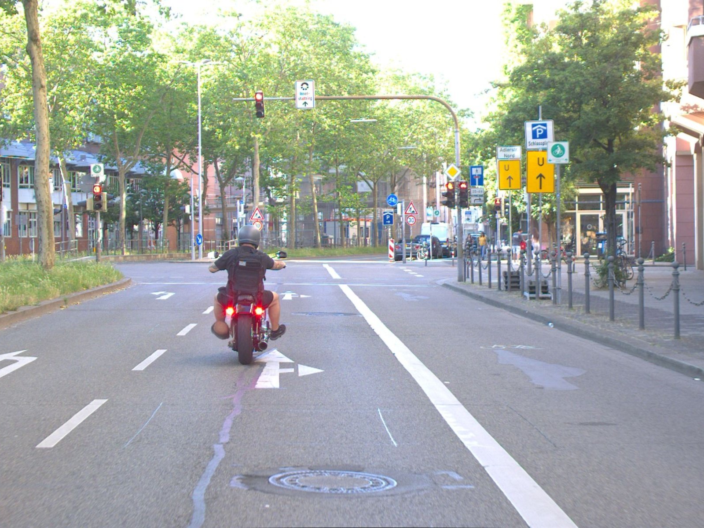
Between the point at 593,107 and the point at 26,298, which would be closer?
the point at 26,298

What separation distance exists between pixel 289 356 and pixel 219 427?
718 centimetres

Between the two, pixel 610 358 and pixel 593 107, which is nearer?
pixel 610 358

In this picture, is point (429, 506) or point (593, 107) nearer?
point (429, 506)

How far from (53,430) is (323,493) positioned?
346cm

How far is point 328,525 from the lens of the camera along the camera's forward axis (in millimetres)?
8157

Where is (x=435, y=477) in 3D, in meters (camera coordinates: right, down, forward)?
(0.55, 1.38, 9.79)

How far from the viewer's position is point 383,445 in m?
11.2

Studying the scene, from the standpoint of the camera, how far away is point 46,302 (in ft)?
97.8

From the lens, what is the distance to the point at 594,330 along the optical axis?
23561mm

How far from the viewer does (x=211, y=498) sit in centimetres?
887

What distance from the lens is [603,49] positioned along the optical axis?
1434 inches

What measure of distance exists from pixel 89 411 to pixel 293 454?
3.08 metres

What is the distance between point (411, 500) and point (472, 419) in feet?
12.6

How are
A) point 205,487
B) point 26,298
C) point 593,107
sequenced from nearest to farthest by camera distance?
point 205,487 < point 26,298 < point 593,107

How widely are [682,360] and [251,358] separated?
17.1ft

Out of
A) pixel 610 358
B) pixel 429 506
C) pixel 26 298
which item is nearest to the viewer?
pixel 429 506

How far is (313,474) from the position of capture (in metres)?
9.78

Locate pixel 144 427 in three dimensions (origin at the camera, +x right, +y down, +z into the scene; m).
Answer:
(-1.67, 1.30, 12.16)

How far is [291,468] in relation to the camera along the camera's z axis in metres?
9.95

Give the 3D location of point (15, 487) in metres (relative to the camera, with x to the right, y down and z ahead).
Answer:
(-2.07, 1.36, 9.28)

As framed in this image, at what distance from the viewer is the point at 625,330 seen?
912 inches

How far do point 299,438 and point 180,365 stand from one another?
21.7 feet
